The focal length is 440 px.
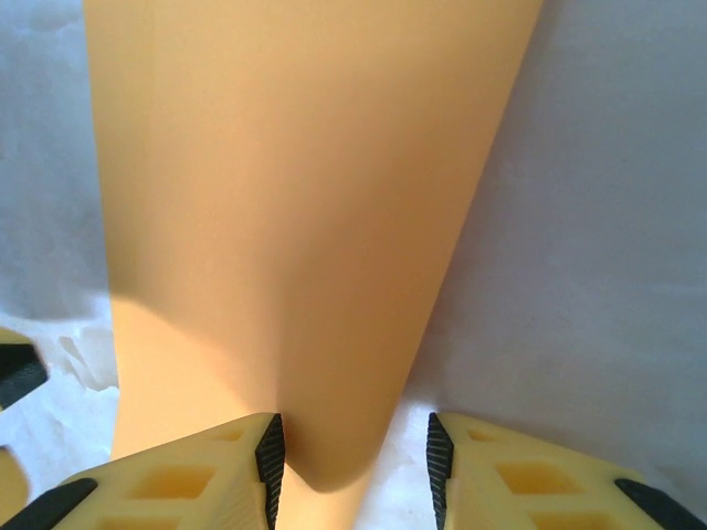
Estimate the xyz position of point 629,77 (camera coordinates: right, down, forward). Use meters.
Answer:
(0.040, -0.028, 0.063)

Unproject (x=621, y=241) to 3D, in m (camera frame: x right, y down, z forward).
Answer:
(0.043, -0.005, 0.069)

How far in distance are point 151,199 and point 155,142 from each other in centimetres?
1.5

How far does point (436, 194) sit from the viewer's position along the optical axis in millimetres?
81

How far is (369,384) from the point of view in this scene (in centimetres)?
10.0

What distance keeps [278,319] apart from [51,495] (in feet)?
0.185

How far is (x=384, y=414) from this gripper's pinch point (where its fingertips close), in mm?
10

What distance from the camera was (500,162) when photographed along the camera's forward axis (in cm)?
7.4

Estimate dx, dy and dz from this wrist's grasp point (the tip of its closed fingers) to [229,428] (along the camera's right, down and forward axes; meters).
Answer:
(-0.024, -0.005, -0.012)

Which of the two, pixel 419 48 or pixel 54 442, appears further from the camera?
pixel 54 442

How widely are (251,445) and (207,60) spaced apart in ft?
0.268

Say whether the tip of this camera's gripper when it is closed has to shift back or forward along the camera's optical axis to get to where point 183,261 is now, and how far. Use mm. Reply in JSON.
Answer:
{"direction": "forward", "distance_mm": 25}

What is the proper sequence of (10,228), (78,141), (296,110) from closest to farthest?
(296,110), (78,141), (10,228)

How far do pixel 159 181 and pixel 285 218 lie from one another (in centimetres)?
4.1

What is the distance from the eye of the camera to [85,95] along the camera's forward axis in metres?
0.118

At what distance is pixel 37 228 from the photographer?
148 millimetres

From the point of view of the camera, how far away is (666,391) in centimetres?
7.2

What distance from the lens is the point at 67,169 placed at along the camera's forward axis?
0.131 meters

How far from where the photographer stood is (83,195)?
13.1 centimetres

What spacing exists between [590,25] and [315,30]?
0.048 metres

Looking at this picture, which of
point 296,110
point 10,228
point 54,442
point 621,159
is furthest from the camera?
point 54,442

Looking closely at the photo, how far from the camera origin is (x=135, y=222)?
0.403ft

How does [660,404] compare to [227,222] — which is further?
[227,222]

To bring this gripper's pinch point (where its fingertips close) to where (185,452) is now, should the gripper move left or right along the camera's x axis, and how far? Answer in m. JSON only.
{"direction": "left", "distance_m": 0.029}

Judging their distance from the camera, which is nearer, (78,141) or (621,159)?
(621,159)

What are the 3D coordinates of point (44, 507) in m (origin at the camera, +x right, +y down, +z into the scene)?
(-0.041, 0.032, 0.057)
